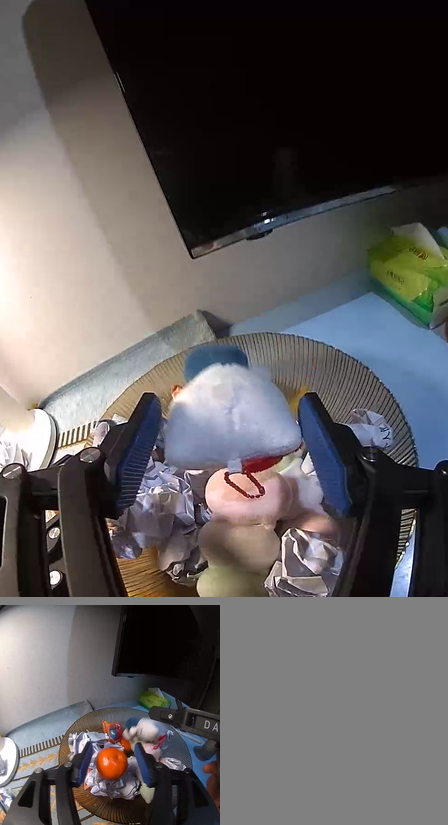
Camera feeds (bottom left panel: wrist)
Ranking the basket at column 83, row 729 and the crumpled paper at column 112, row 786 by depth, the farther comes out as the basket.
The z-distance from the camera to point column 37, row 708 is 25.9 centimeters.
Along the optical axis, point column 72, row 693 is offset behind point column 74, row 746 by 15.6 centimeters.
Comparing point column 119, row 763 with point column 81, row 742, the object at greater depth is point column 81, row 742.
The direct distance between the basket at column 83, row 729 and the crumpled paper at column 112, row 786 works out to 14.6 centimeters.
